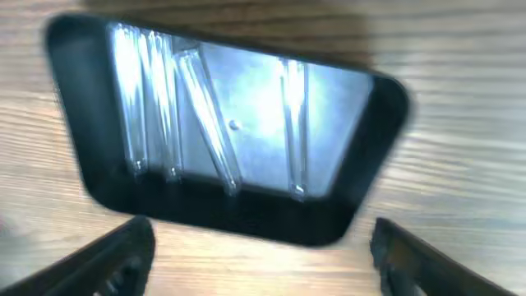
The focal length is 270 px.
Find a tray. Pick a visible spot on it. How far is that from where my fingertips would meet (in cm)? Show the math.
Where the fingertips would meet: at (262, 233), depth ~ 9.9 cm
Tray: at (246, 218), depth ~ 20.5 cm
Forward = object depth - fingertip depth = 20.5 - 9.9 = 10.6 cm
Right of the fingertips ~ -1.1 cm
Down from the fingertips ~ 2.1 cm
Distance = sqrt(forward**2 + right**2 + down**2) = sqrt(10.6**2 + (-1.1)**2 + 2.1**2) = 10.9 cm
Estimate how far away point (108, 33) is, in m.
0.162
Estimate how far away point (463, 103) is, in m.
0.173
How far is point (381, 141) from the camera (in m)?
0.156
